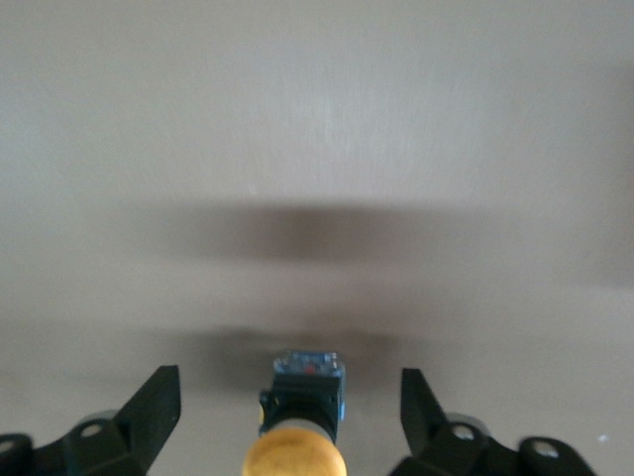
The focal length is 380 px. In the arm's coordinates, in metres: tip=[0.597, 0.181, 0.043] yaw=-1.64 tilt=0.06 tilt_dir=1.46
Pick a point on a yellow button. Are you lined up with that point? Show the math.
Yellow button: at (296, 436)
Where the gripper would land: (304, 337)
Offset right in the image: about 0.004 m
Offset up in the image: about -0.009 m
Image right, in the arm's axes = (cos(yaw), sin(yaw)) = (cos(-1.64), sin(-1.64)) = (-0.069, -0.998)
Image up, in the arm's axes = (-sin(yaw), cos(yaw)) = (0.998, -0.069)
Move = offset right * image right + offset up * image up = 0.004 * (-0.069, -0.998) + (-0.009) * (0.998, -0.069) = (-0.009, -0.003) m
New position = tip + move = (0.597, 0.181) + (-0.009, -0.003) = (0.588, 0.178) m
Length of the move = sqrt((-0.009)^2 + (-0.003)^2) = 0.009 m
Lined up (within 0.02 m)? 0.009 < 0.02, so yes
